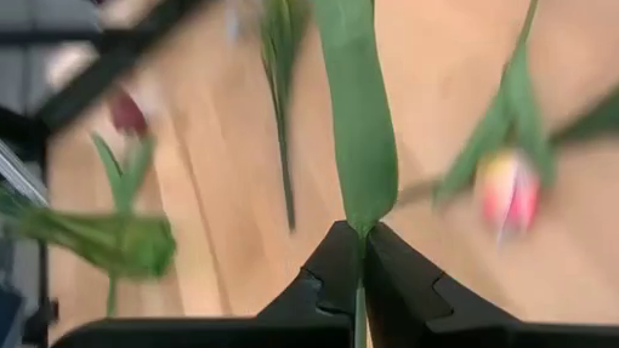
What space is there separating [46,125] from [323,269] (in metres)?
0.65

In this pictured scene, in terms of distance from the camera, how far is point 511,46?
0.27 m

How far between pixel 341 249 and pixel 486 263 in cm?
18.5

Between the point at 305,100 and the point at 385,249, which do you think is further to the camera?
the point at 305,100

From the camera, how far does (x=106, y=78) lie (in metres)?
0.54

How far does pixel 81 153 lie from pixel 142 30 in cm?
18.2

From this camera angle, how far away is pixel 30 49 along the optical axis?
19.16 inches

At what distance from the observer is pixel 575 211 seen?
219 millimetres

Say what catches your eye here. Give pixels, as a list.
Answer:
- long green leaf (359, 210)

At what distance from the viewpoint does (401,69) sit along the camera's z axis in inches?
12.36

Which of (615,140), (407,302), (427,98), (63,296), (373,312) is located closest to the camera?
(407,302)

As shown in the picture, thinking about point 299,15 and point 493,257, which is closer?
point 493,257

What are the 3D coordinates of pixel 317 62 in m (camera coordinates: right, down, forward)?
(0.008, -0.105, 0.365)

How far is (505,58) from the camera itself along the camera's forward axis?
27.1 centimetres

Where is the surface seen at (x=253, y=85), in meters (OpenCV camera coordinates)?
(-0.057, -0.091, 0.401)

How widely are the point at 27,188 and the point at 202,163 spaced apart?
0.30 meters

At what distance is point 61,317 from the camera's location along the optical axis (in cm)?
43.3

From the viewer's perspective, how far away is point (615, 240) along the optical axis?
20.5 centimetres
